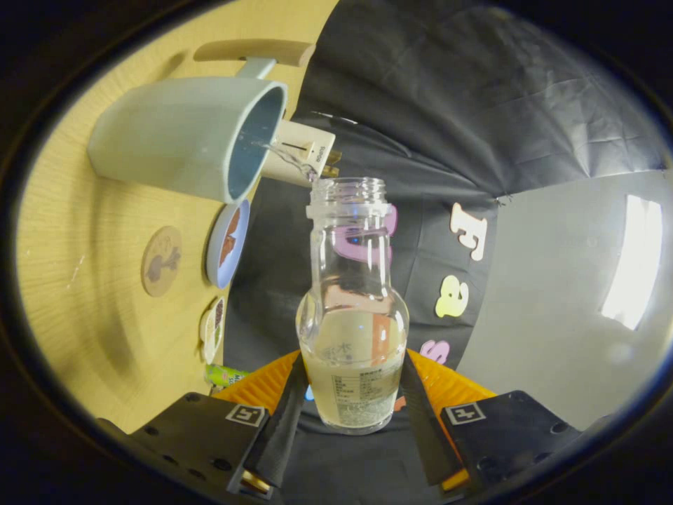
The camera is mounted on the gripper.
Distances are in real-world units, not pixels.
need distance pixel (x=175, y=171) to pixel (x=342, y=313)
around 12.7 centimeters
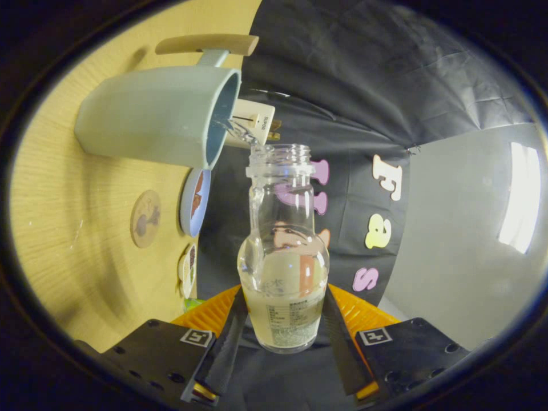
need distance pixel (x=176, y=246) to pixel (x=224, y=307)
around 36.0 centimeters
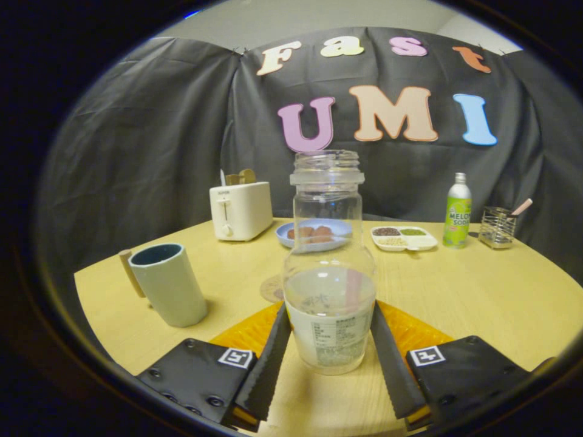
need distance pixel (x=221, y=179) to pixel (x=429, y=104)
around 115.4 centimeters
